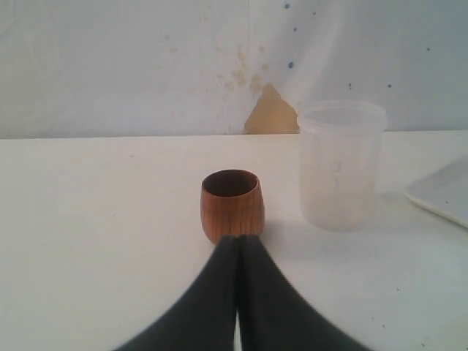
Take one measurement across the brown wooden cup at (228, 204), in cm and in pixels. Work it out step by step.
Real span ≈ 6.8 cm
Edges: (200, 210), (262, 199)
Span in the image = √((262 - 200)² + (210 - 199)²) = 63 px
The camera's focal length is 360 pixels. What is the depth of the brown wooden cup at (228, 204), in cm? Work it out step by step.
Distance from the camera = focal length · real span / span in the image = 360 · 6.8 / 63 = 38.9 cm
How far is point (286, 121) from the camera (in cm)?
76.3
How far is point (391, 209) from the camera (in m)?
0.478
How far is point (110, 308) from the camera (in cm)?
35.3
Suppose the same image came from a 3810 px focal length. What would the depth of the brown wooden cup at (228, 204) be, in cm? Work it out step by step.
Distance from the camera = focal length · real span / span in the image = 3810 · 6.8 / 63 = 411.2 cm
